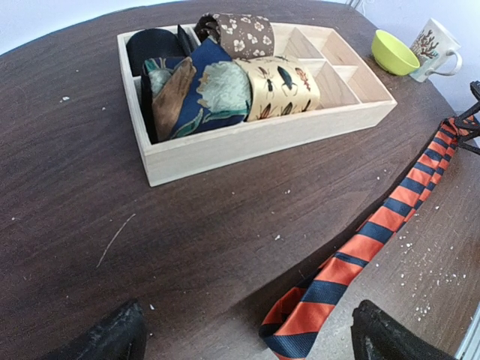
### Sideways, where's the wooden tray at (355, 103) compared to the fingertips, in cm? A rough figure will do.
I'd say 12 cm to the right.

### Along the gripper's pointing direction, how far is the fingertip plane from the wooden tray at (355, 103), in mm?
Close to 212 mm.

